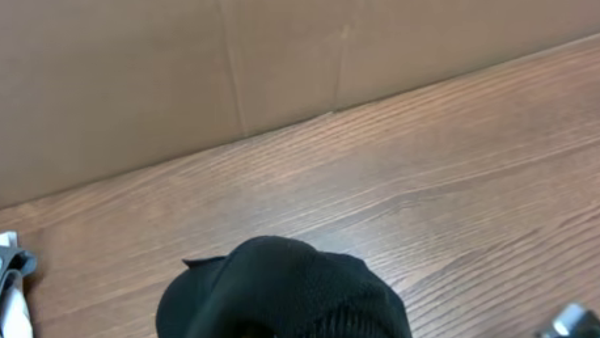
Prompt: farther from camera: the surface at [152, 108] or the surface at [138, 37]?
Response: the surface at [152, 108]

Prompt: For this image, determine the depth of the surface at [550, 160].
Response: 60.1 centimetres

Prompt: Can you tell if the surface at [384, 164] is closer to the camera than the surface at [29, 70]?
Response: no

